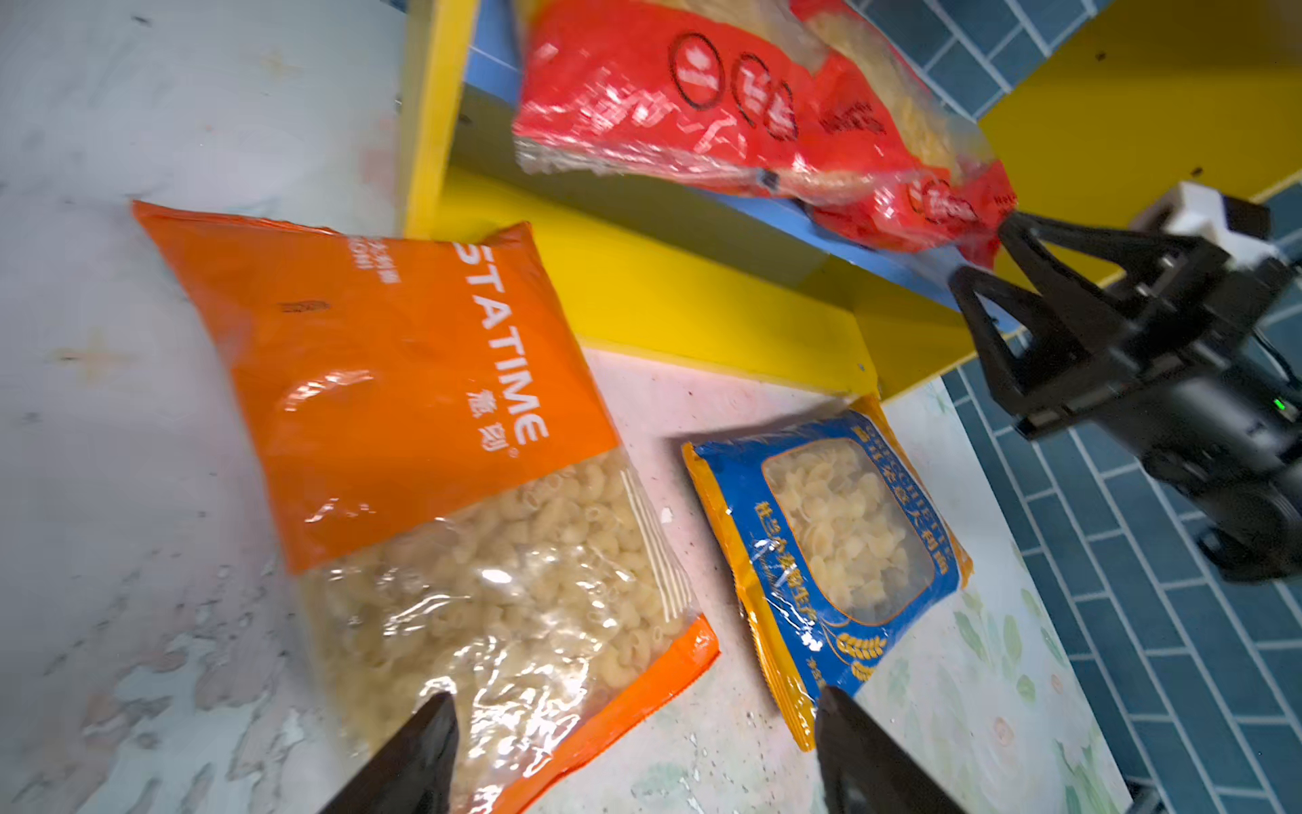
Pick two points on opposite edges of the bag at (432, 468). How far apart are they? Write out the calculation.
Physical size ≈ 24.5 cm
Endpoints: (323, 229), (570, 770)
Size in pixels = √((570 - 323)² + (770 - 229)²) = 595 px
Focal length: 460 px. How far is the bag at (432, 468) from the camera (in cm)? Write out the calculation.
Depth = focal length × physical size / size in pixels = 460 × 24.5 / 595 = 18.9 cm
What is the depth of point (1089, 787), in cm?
45.7
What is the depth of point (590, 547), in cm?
24.0
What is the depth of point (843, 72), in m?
0.209
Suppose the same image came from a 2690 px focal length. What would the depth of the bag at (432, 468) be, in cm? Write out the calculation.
Depth = focal length × physical size / size in pixels = 2690 × 24.5 / 595 = 110.8 cm
